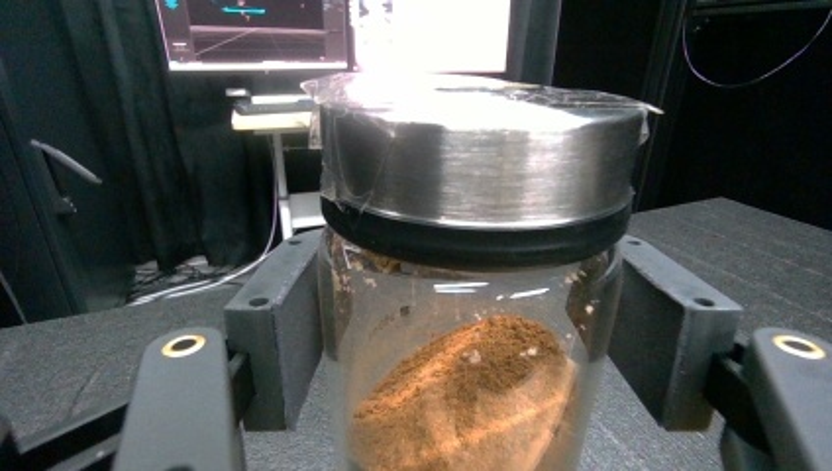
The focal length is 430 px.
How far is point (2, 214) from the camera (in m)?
1.104
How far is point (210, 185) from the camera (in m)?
1.865
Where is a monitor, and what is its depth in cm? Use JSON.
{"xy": [334, 34], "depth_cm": 197.4}
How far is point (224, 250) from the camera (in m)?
1.956
